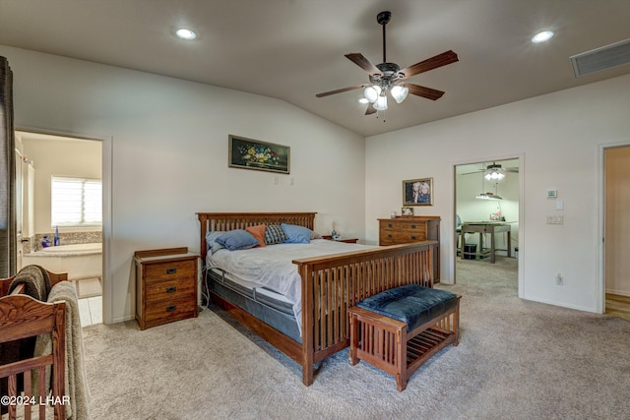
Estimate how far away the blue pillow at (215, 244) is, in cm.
373.4
